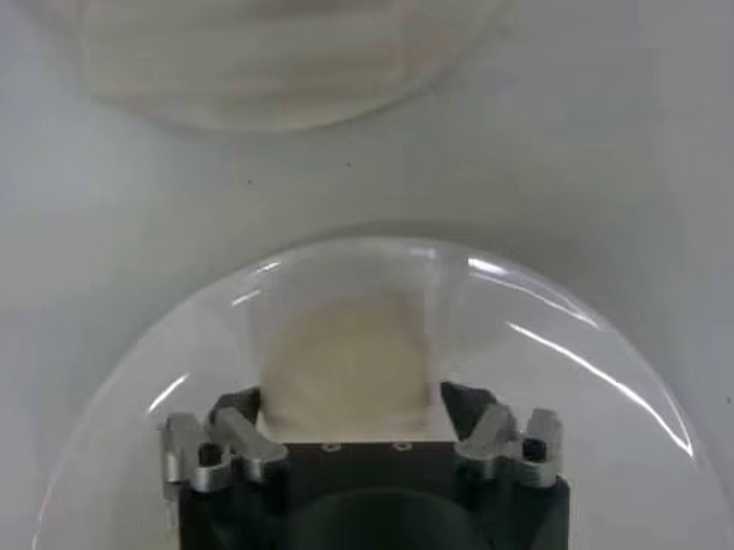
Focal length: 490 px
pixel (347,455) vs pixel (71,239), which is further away Looks like pixel (71,239).
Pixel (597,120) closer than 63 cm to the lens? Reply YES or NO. YES
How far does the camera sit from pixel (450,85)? About 26.3 cm.
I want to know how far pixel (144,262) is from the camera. The camera is 24.3 cm from pixel (144,262).
